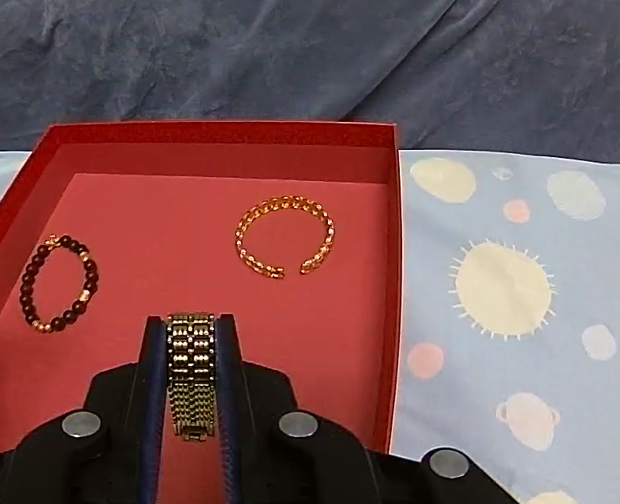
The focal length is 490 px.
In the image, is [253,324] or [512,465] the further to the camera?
[253,324]

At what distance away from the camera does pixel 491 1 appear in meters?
0.628

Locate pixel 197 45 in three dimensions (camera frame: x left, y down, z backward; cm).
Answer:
(16.2, -31.2, -68.4)

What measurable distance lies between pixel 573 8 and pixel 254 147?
631 millimetres

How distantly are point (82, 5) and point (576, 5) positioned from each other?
787 millimetres

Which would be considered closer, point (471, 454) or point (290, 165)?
point (471, 454)

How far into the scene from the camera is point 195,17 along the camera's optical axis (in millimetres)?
659

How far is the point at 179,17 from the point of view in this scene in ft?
2.160

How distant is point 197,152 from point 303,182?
2.87 inches

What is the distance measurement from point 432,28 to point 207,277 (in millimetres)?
563

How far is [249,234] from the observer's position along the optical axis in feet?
0.986

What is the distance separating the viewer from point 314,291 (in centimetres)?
27.6

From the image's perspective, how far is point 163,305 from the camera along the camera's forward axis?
274 millimetres

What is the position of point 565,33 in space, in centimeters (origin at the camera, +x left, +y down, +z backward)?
(-42.0, -31.4, -64.0)

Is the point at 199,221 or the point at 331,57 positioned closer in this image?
the point at 199,221

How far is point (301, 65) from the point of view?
2.284ft

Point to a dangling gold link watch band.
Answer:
[192,374]

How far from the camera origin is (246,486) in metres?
0.073
